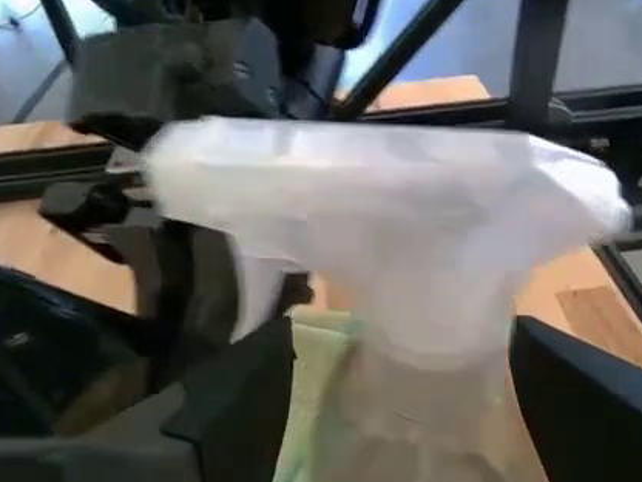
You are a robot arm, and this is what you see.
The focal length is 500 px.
pixel [318, 473] further from lens than pixel [604, 67]
no
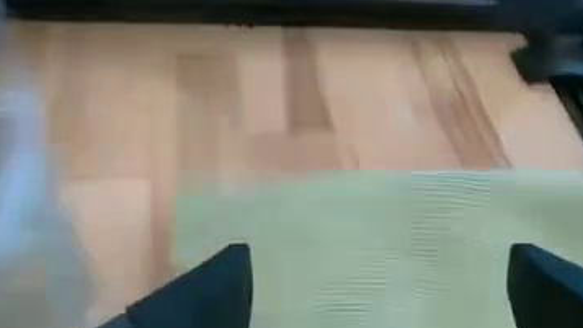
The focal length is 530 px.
pixel [397, 222] further from lens than pixel [466, 97]
no
